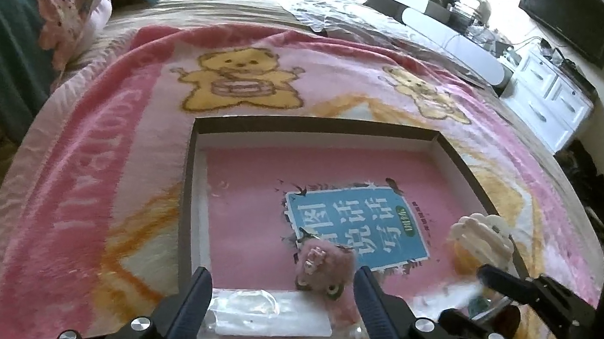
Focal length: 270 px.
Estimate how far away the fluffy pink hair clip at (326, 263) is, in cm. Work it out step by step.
True span ≈ 3.3 cm
Edge pixels: (318, 291), (332, 243)
Span in pixels = √((332 − 318)² + (291 − 243)²) = 50 px
Distance = focal length × true span / span in pixels = 270 × 3.3 / 50 = 17.8 cm
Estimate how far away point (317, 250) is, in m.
0.168
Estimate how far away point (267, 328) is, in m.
0.142
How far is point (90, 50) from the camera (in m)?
0.408
